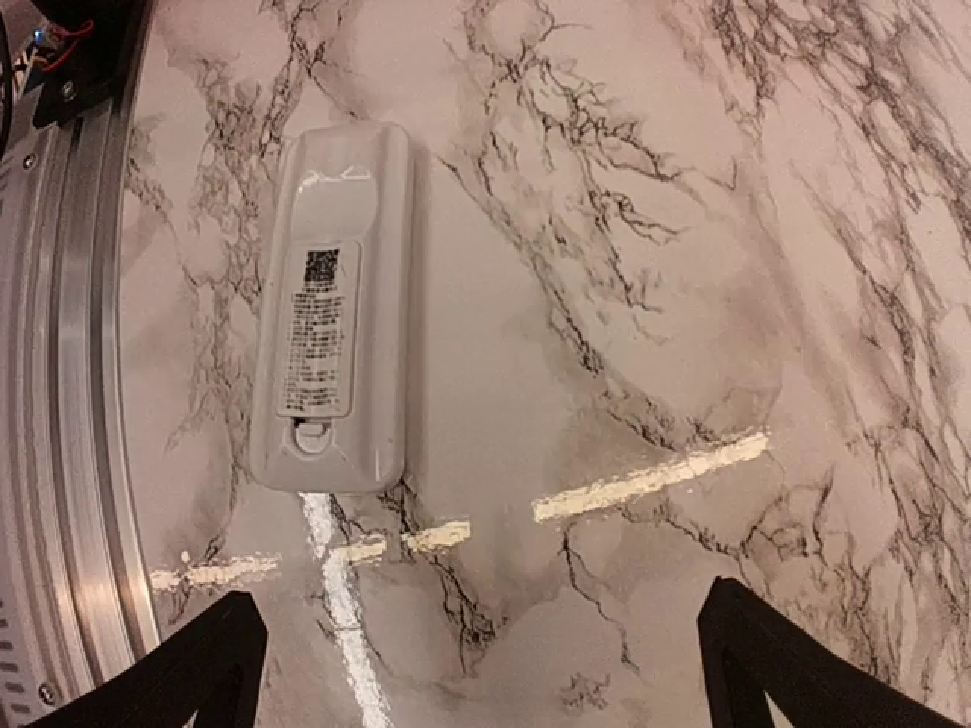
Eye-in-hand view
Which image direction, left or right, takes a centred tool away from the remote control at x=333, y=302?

Right.

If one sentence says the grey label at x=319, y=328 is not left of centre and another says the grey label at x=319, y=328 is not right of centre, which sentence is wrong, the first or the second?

The first.

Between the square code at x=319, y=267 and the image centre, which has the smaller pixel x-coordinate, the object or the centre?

The object.

